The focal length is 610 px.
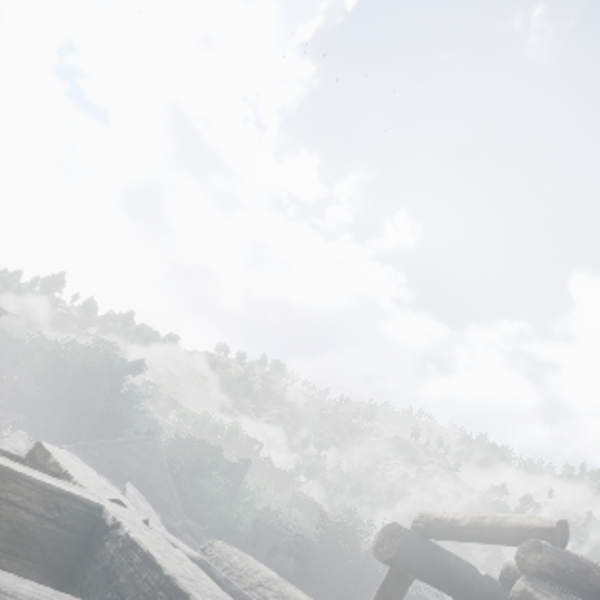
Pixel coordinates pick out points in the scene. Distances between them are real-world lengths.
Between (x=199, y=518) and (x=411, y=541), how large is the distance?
1894 inches

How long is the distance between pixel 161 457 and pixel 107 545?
40.7m

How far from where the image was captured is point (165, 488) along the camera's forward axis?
140 feet

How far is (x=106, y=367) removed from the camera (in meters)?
55.5

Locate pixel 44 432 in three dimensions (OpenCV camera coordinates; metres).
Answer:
(-19.85, 9.79, 53.09)

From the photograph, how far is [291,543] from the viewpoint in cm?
4378

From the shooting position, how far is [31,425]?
2066 inches

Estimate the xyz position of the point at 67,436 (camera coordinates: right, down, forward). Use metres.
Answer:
(-17.60, 9.86, 51.72)

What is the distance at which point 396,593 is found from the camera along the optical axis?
998 cm

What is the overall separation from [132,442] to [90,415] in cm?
1321

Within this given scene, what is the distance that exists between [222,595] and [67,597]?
164cm

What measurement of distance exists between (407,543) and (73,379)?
48.5m

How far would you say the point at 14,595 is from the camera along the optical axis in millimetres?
1793

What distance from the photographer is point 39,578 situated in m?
4.14

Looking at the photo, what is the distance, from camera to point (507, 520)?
29.7 ft

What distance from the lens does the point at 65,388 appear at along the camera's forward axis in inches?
2117

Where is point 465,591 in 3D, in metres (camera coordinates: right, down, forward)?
(2.76, 4.56, 10.61)
